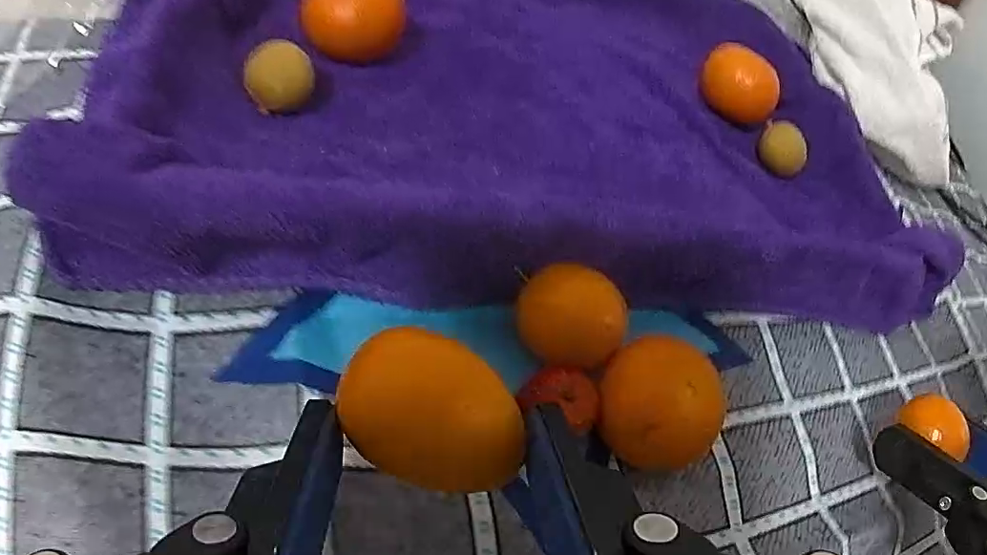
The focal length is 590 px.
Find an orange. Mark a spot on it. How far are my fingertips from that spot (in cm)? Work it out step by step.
Where the fingertips would meet: at (431, 421), depth ≈ 13.1 cm
Orange: at (431, 410), depth ≈ 10.6 cm
Ahead = object depth - fingertip depth = 10.6 - 13.1 = -2.5 cm
Right of the fingertips ≈ 0.0 cm
Down from the fingertips ≈ -0.9 cm
Straight-line distance = √(ahead² + right² + down²) = √((-2.5)² + 0.0² + (-0.9)²) = 2.7 cm
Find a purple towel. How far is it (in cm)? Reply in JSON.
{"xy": [491, 138], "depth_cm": 21.8}
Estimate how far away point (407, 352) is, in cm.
11.3
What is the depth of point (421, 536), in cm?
13.6
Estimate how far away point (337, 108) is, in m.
0.208
